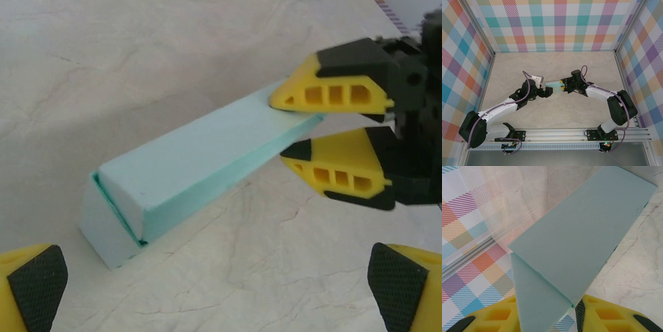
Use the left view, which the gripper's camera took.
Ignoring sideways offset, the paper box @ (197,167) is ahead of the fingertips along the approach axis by 5.4 cm.
